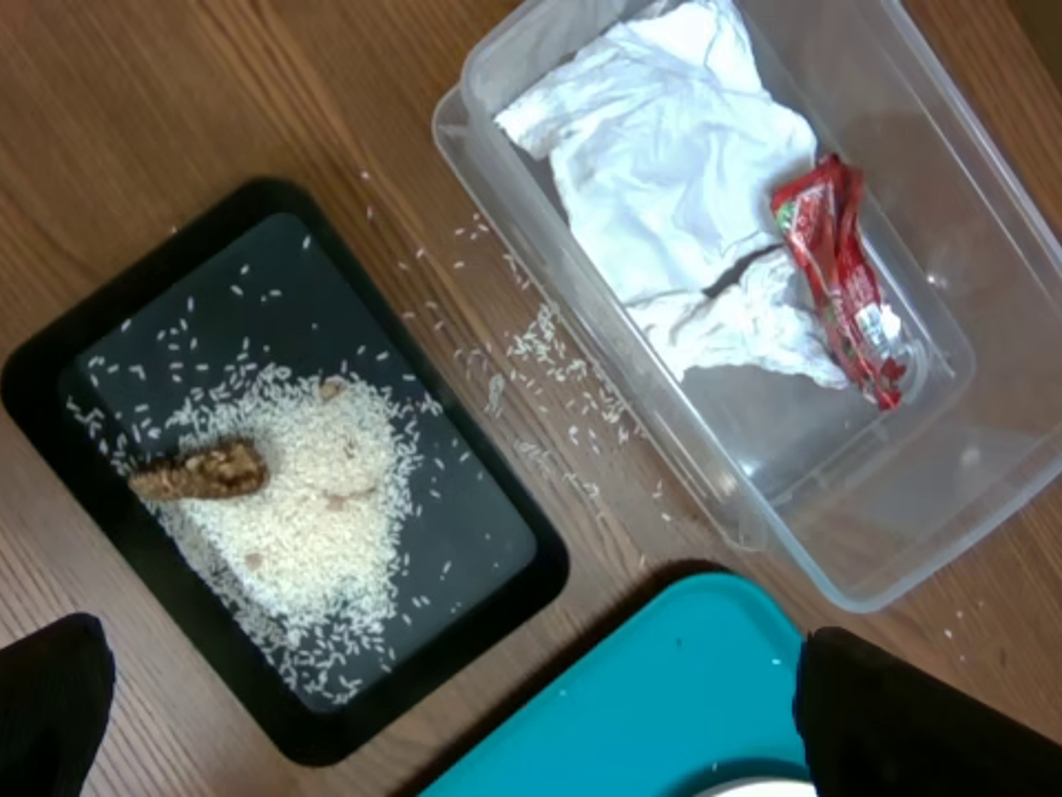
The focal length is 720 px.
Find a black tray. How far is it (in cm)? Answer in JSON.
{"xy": [306, 311], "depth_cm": 39.9}
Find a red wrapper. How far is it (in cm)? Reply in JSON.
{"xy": [817, 202], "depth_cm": 38.1}
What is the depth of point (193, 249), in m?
0.39
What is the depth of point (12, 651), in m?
0.08
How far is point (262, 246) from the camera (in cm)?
39.5
